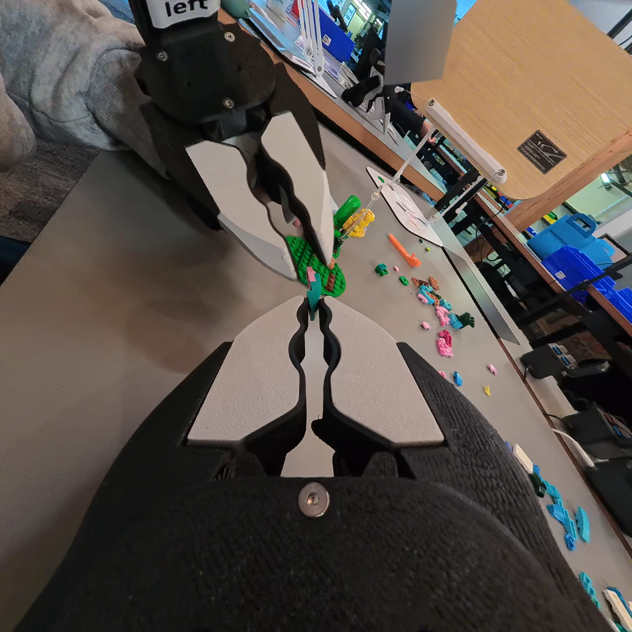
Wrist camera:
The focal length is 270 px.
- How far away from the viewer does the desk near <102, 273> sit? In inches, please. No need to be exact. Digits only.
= 6
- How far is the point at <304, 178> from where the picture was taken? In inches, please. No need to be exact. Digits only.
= 6
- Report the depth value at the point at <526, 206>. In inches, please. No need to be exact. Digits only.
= 97
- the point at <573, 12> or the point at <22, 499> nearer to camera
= point at <22, 499>
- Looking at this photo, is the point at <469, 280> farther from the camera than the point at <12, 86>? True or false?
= True.
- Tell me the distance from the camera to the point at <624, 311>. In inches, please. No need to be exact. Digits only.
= 57
